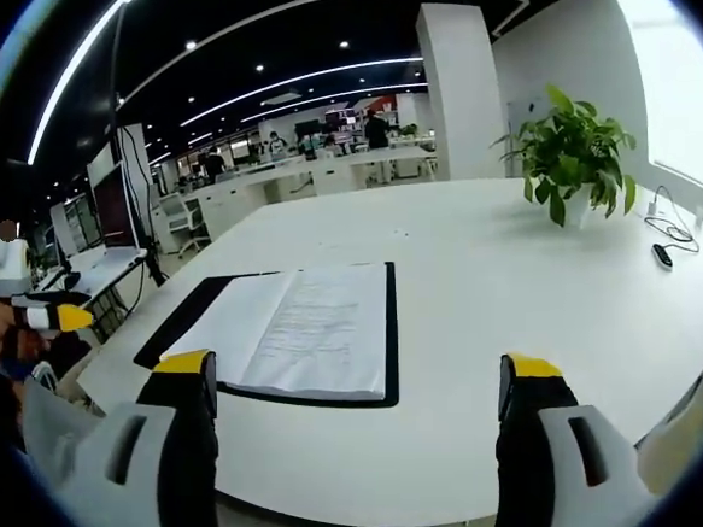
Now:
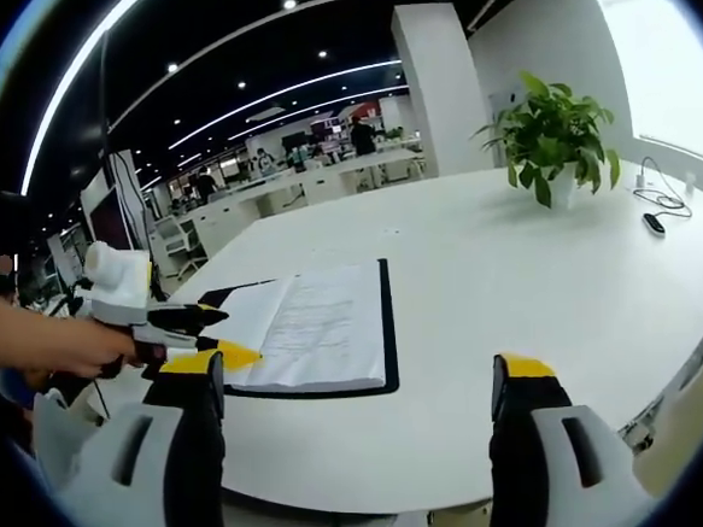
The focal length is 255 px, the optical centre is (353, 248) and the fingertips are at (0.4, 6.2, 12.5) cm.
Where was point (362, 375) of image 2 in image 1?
[362, 386]
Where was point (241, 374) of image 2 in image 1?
[236, 372]
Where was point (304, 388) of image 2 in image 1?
[302, 394]
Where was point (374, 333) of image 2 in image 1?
[377, 342]
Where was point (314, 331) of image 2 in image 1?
[315, 333]
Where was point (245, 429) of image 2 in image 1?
[238, 430]
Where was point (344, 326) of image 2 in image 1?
[347, 331]
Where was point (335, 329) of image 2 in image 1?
[338, 334]
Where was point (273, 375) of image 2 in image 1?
[269, 377]
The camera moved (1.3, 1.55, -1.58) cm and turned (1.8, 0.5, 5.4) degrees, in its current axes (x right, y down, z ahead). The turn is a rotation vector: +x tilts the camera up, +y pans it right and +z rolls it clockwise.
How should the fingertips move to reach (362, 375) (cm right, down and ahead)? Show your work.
Same point in image 1: (362, 386)
Lens distortion: too large to triangulate
Depth by eye ≈ 26.3 cm
Right of the camera ≈ 1.0 cm
Down from the camera ≈ 14.3 cm
From the fingertips = (right, down, depth) − fingertips = (1.0, 14.3, 26.3) − (0.4, 6.2, 12.5) = (0.6, 8.1, 13.8) cm
Between the fingers? no
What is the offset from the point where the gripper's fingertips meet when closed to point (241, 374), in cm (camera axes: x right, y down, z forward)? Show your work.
Same point in image 1: (236, 372)
Lens distortion: too large to triangulate
Depth by eye ≈ 30.2 cm
Right of the camera ≈ -15.6 cm
Down from the camera ≈ 17.6 cm
From the fingertips = (right, down, depth) − fingertips = (-15.6, 17.6, 30.2) − (0.4, 6.2, 12.5) = (-16.0, 11.4, 17.7) cm
Between the fingers? no
